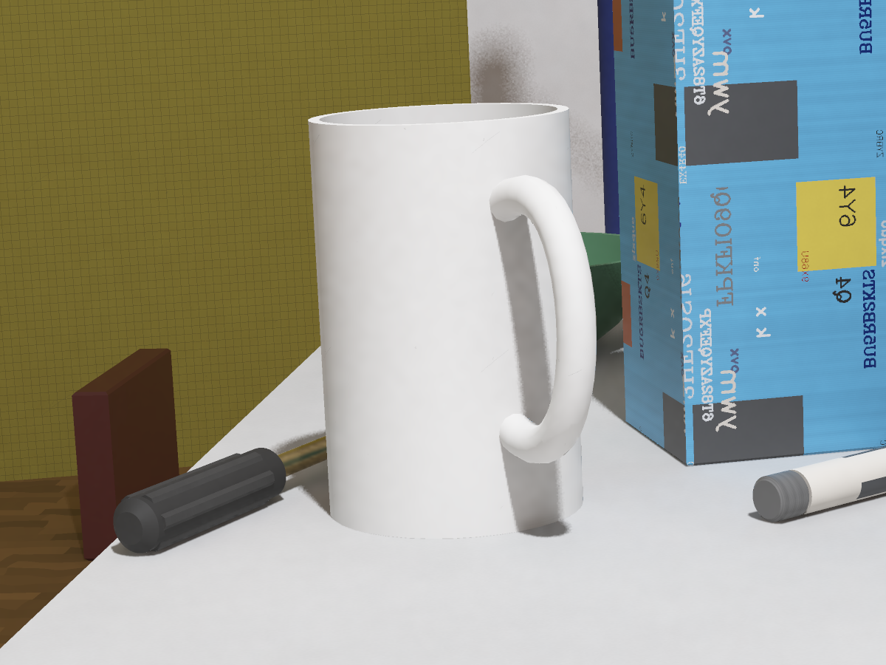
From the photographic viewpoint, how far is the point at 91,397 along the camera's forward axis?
9.567 feet

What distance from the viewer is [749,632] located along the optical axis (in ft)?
1.599

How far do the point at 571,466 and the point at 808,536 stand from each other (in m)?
0.068

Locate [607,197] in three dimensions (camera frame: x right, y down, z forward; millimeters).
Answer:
(73, -60, 983)

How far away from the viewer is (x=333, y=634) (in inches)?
19.69

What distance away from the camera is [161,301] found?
3.433m

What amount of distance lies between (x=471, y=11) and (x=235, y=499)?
0.857m

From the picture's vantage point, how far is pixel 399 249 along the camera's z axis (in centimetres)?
56.5

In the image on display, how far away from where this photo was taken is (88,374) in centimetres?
343.5

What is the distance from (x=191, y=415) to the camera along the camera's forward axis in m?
3.470

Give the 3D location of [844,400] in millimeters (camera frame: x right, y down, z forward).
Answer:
(118, 20, 648)

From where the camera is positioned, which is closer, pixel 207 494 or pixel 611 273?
pixel 207 494

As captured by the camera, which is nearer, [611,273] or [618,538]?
[618,538]

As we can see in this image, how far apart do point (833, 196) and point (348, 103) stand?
2819 mm

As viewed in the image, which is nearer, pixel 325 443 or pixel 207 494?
pixel 207 494

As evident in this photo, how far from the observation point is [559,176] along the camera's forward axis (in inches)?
22.80

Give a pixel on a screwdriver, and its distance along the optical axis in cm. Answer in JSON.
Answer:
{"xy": [208, 496], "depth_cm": 58.9}

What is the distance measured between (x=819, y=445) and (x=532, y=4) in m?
0.800
